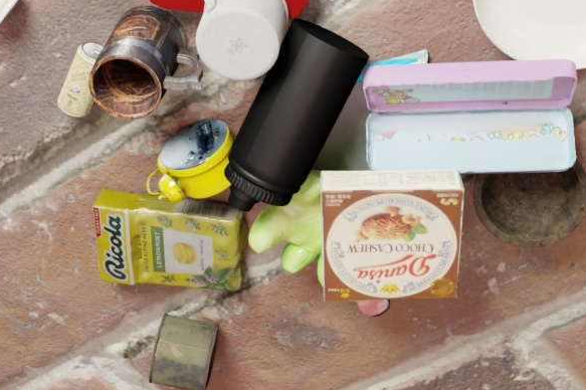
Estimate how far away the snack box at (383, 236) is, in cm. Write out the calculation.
Opposite edges: (323, 235), (461, 235)
Real size ≈ 14.5 cm
Size in the image = 461 − 323 = 138 px
Focal length ≈ 920 px
Distance from the camera = focal length × real size / size in the image = 920 × 14.5 / 138 = 96.7 cm
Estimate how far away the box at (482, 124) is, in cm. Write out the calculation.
Opposite edges: (365, 122), (572, 118)
Real size ≈ 21.0 cm
Size in the image = √((572 − 365)² + (122 − 118)²) = 207 px
Distance from the camera = focal length × real size / size in the image = 920 × 21.0 / 207 = 93.3 cm
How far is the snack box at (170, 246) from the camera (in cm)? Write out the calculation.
Opposite edges: (96, 234), (246, 245)
Real size ≈ 18.2 cm
Size in the image = √((246 − 96)² + (245 − 234)²) = 150 px
Distance from the camera = focal length × real size / size in the image = 920 × 18.2 / 150 = 111.6 cm
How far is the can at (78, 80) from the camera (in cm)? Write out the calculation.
Opposite edges: (98, 43), (69, 116)
Real size ≈ 8.6 cm
Size in the image = √((98 − 69)² + (116 − 43)²) = 79 px
Distance from the camera = focal length × real size / size in the image = 920 × 8.6 / 79 = 100.2 cm
